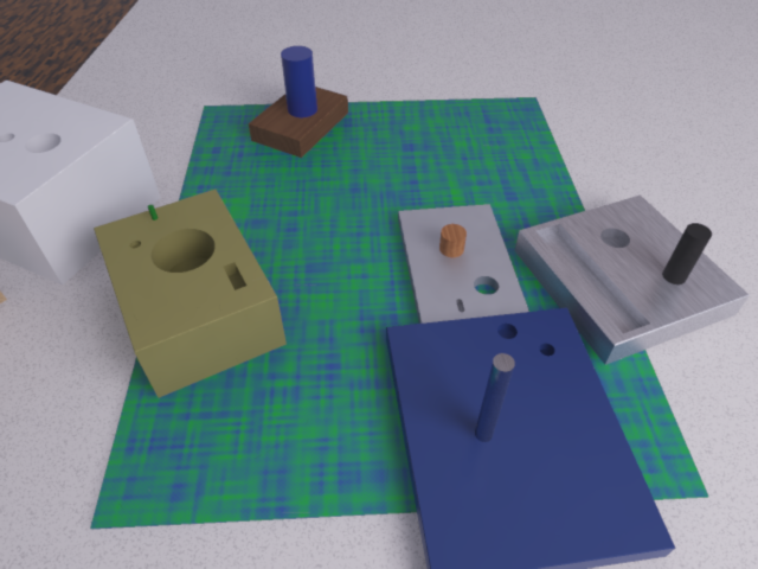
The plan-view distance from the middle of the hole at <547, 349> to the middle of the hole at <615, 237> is 11 cm.
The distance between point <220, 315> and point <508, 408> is 17 cm.
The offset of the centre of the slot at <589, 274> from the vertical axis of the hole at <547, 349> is 7 cm.
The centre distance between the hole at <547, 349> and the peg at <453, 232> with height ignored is 10 cm.
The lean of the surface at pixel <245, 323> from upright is 0°.
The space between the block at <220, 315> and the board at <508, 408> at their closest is 6 cm.
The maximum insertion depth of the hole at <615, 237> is 1 cm.
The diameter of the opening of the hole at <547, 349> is 1 cm.
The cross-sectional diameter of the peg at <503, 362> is 1 cm.
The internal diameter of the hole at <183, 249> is 4 cm.
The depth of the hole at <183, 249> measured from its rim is 3 cm.
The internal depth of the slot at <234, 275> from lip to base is 1 cm.
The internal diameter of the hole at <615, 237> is 2 cm.
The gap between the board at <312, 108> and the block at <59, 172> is 10 cm.
